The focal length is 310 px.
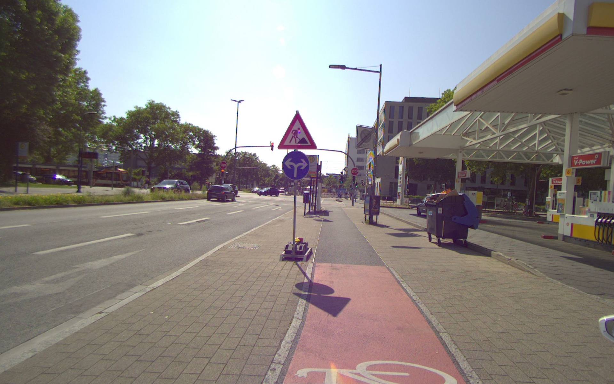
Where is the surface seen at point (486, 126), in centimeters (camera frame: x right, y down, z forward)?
(1258, -462, 2230)

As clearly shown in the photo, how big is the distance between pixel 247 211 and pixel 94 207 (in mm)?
7188

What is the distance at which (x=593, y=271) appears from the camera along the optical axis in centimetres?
646

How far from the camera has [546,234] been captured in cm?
1314

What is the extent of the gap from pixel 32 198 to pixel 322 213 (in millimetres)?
13195

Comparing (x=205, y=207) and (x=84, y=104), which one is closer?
(x=205, y=207)

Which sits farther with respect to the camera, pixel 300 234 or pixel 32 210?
pixel 32 210

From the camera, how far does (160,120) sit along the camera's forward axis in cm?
7105

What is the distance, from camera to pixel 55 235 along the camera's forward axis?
25.0 ft

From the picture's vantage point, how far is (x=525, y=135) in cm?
2626

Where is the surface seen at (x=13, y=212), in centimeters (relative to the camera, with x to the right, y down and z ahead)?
(-994, 59, 1058)

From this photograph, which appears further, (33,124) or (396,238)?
(33,124)

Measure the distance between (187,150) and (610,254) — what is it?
77.5 metres

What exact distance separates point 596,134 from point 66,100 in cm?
5663

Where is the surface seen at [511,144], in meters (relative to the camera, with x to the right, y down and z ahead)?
(18.00, -4.25, 27.99)

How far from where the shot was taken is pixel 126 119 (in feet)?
237

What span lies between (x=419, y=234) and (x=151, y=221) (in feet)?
30.7

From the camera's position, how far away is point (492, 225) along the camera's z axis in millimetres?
15621

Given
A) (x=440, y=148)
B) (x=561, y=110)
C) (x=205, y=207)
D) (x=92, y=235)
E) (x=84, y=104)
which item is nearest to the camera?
(x=92, y=235)

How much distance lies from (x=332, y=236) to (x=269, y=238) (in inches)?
74.9

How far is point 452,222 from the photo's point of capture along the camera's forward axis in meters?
9.07

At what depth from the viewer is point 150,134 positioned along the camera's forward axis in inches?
2778

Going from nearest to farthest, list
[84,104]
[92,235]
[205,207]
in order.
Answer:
[92,235] < [205,207] < [84,104]
